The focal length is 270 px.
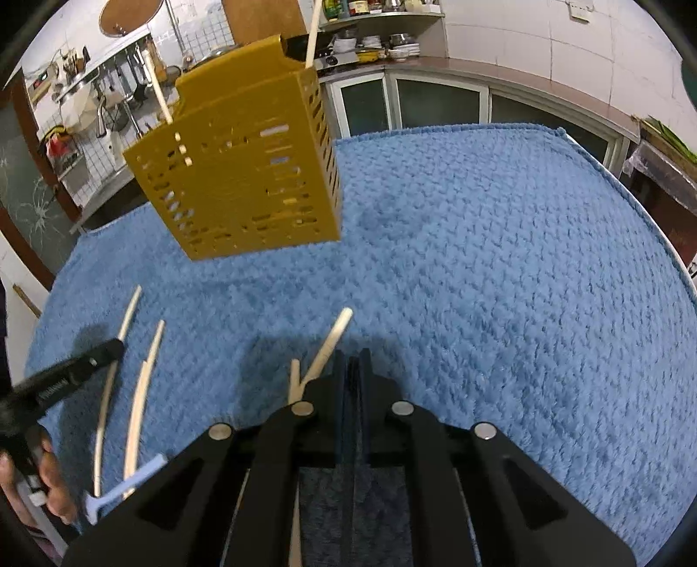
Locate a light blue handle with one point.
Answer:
[144,470]

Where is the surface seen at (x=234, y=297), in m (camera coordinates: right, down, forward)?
(-0.087, 0.008, 0.192)

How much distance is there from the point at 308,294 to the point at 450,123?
112.0 cm

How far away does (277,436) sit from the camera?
0.062 m

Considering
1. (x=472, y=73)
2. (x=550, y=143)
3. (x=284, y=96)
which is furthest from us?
(x=472, y=73)

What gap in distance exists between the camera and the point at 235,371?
0.153 m

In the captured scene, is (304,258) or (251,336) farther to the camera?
(304,258)

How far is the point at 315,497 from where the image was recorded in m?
0.103

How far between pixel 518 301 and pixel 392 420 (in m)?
0.128

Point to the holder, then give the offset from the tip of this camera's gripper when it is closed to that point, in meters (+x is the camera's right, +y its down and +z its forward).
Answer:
(244, 174), offset (-0.072, -0.113, 0.033)

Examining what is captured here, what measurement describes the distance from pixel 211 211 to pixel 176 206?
1.40 inches

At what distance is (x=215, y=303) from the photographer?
191 mm

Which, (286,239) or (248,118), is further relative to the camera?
(286,239)

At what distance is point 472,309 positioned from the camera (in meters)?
0.152

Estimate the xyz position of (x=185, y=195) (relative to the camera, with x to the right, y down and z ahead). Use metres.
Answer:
(-0.127, -0.071, 0.172)

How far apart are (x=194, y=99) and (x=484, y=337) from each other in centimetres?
29.5

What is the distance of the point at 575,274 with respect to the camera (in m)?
0.149

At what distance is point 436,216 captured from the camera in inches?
8.18

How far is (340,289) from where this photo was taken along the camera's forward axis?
0.586 ft
